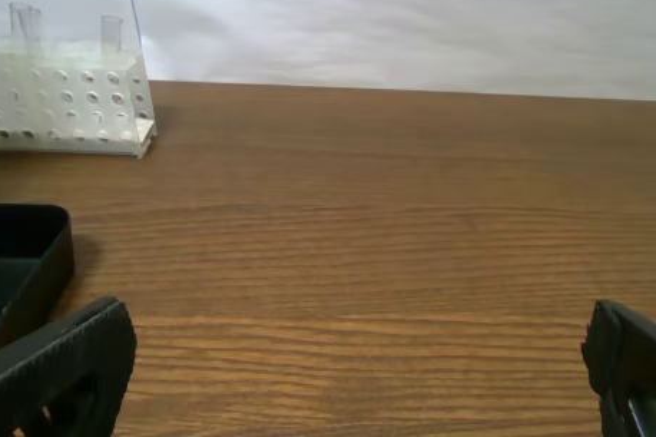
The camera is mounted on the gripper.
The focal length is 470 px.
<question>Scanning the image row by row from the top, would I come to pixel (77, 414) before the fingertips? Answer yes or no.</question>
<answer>No.</answer>
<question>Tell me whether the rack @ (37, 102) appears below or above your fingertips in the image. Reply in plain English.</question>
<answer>The rack @ (37, 102) appears above the fingertips in the image.</answer>
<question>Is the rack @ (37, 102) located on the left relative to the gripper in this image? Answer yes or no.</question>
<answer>Yes.</answer>
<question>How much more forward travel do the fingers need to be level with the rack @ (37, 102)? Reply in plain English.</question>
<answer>For the fingertips to be even with the rack @ (37, 102), the arm must advance 296 millimetres.</answer>
